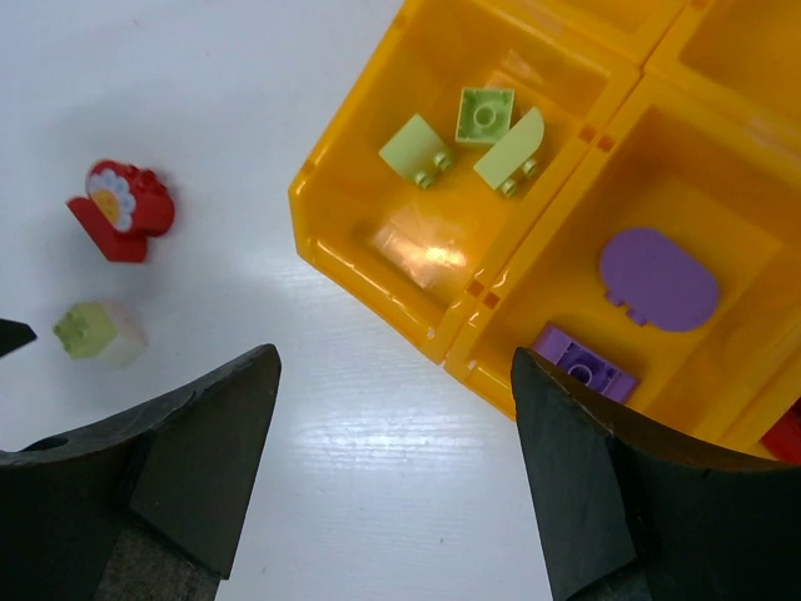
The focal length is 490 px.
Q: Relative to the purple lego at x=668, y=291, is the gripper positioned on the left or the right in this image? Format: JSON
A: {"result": "left"}
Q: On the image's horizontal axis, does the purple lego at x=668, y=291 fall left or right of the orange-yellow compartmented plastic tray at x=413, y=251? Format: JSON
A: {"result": "right"}
